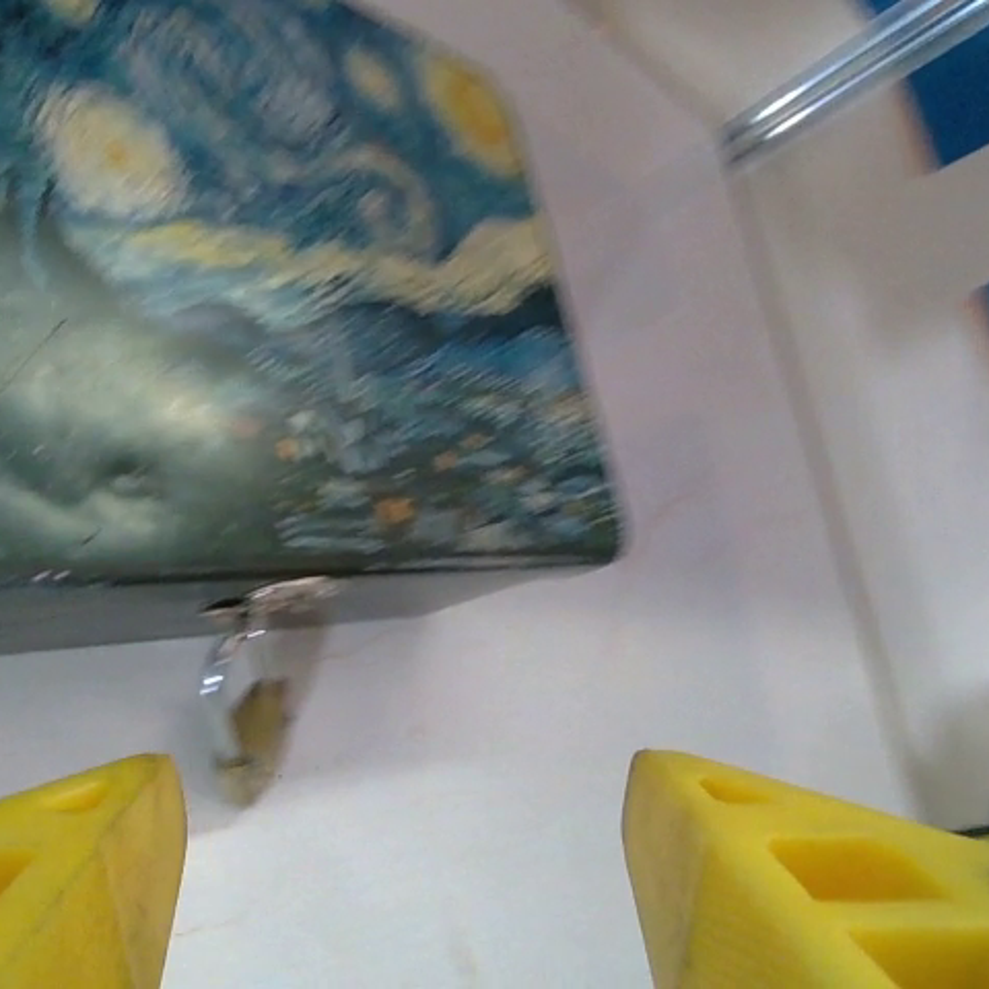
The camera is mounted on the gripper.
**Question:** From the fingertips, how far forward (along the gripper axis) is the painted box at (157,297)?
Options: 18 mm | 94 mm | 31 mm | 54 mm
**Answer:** 94 mm

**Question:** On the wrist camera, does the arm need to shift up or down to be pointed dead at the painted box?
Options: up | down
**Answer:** up

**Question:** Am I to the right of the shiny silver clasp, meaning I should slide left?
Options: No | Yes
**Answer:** Yes

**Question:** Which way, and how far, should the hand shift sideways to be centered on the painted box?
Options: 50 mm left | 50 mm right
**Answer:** 50 mm left

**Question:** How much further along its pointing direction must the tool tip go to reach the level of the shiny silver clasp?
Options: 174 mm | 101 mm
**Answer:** 101 mm

